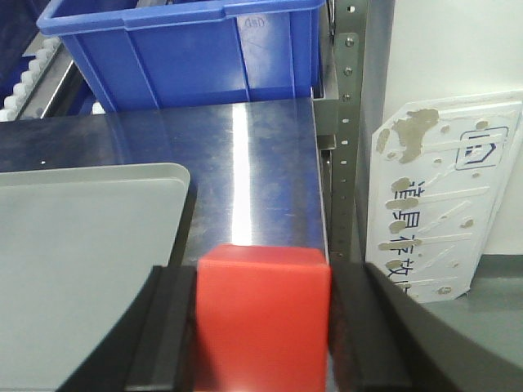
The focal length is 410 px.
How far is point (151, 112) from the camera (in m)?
0.586
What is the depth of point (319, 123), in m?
0.613
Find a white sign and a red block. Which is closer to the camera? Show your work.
White sign: pixel (433, 197), depth ≈ 95.5 cm
Red block: pixel (263, 314), depth ≈ 10.0 cm
Comparison: 10.0 < 95.5
Closer to the camera: red block
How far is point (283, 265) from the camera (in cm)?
10.0
